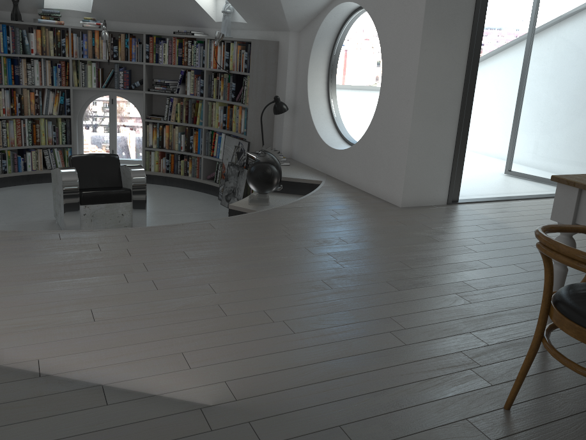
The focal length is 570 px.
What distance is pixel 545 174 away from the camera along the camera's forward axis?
25.4 meters

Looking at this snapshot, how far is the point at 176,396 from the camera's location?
6.89 ft

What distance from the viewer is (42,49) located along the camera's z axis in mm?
7189

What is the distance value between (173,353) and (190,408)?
1.26 ft

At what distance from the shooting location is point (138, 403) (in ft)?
6.71

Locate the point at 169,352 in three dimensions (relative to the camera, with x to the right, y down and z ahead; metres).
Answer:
(-0.52, 0.55, 2.39)

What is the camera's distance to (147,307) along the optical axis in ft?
9.10

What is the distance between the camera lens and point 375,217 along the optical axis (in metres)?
4.61

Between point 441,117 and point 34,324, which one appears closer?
point 34,324

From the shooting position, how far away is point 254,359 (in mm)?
2376

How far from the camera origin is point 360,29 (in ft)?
102

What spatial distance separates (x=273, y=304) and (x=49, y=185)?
569 cm

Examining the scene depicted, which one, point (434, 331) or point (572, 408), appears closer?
point (572, 408)

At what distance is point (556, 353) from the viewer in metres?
1.94

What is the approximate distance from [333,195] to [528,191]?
7.49 ft

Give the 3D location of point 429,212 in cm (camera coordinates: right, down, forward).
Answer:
(118, -6, 486)

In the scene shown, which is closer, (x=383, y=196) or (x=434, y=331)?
(x=434, y=331)

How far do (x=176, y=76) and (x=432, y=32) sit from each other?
4.30m

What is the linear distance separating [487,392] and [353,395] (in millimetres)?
546

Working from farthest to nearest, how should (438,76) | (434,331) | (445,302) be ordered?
1. (438,76)
2. (445,302)
3. (434,331)

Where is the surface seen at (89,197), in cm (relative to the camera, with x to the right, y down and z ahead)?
(-203, -22, 569)

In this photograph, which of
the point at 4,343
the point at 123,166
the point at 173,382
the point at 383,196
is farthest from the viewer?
the point at 123,166

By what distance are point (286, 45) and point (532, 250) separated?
3.78 metres
